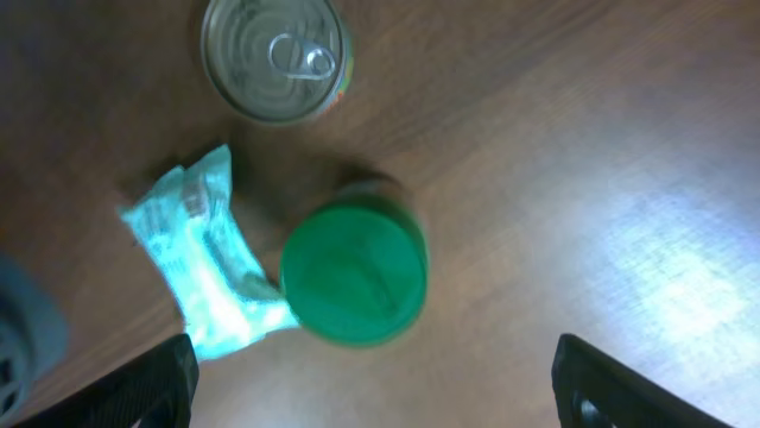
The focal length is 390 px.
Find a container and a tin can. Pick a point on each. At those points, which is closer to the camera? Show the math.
Container: at (354, 255), depth ≈ 16.3 cm
Tin can: at (276, 42), depth ≈ 19.6 cm
Compare the depths: 16.3 < 19.6
Closer to the camera: container
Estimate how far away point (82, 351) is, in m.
0.298
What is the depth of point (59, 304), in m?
0.291
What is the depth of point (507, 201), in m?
0.232
